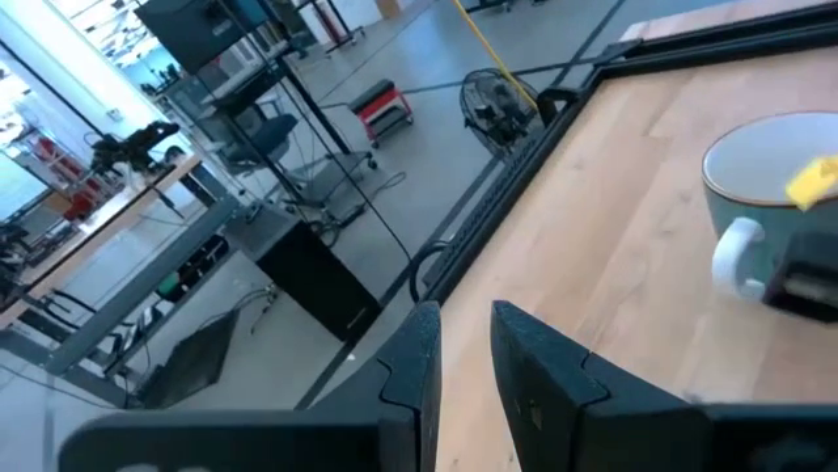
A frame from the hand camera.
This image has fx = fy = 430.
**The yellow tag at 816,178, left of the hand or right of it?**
right

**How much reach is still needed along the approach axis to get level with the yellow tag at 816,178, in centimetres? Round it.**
16 centimetres

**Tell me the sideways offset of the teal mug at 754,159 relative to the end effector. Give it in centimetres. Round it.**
22 centimetres to the right

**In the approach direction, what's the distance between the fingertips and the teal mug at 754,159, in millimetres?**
193 millimetres

